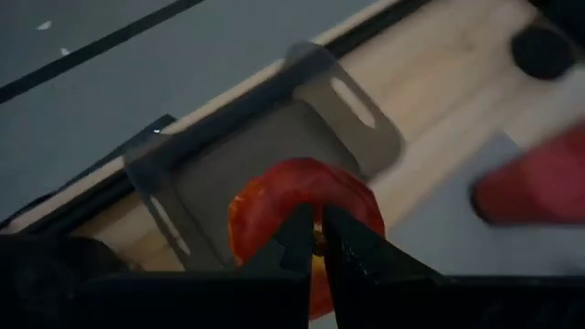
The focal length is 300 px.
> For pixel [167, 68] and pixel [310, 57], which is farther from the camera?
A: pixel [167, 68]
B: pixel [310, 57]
A
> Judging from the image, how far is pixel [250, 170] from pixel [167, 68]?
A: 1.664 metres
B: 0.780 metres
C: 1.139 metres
C
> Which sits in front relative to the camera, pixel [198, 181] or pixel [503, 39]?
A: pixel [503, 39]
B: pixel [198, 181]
B
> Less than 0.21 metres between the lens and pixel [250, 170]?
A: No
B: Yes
A
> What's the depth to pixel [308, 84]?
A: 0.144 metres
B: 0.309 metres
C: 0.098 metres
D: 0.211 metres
B
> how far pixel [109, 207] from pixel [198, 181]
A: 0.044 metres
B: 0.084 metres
B
